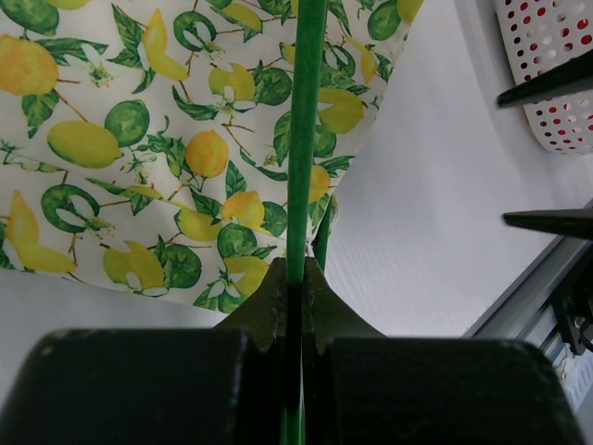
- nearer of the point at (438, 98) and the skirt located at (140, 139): The skirt located at (140, 139)
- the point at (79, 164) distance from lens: 15 cm
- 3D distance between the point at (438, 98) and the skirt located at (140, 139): 22 cm
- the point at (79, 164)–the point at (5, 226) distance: 3 cm
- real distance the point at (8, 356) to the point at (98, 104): 10 cm
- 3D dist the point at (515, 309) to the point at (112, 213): 33 cm
